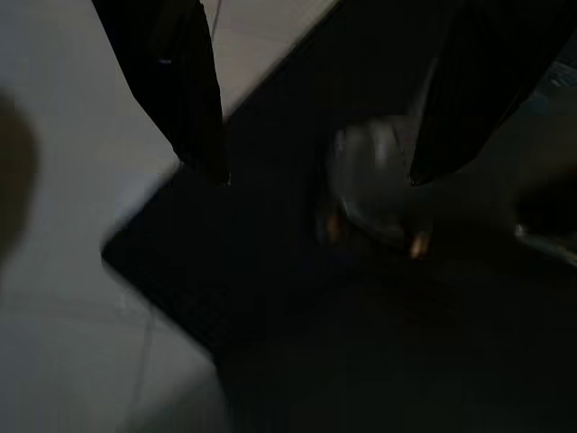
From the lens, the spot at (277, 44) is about 69cm away.
